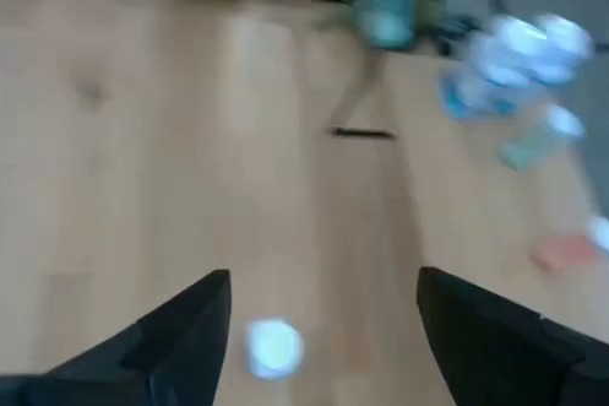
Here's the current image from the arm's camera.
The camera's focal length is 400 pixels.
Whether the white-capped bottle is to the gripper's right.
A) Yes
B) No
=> B
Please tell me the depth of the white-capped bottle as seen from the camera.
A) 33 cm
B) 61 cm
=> A
